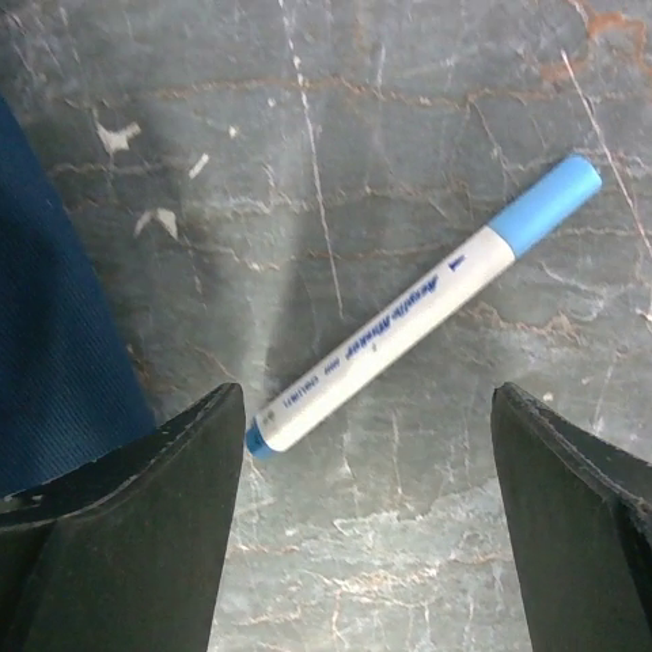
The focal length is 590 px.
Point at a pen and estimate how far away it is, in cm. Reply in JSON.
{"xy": [567, 186], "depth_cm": 15.8}
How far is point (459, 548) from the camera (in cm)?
19.0
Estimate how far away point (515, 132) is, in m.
0.161
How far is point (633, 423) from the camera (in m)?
0.183
